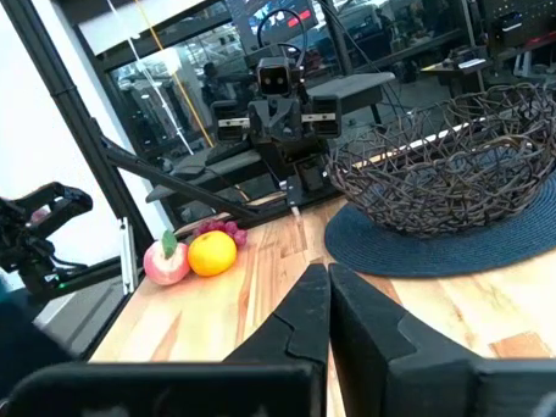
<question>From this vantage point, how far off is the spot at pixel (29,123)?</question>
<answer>2.843 metres</answer>
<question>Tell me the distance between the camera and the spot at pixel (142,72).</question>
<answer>3.711 metres</answer>
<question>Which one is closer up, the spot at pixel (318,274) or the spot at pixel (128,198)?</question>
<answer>the spot at pixel (318,274)</answer>
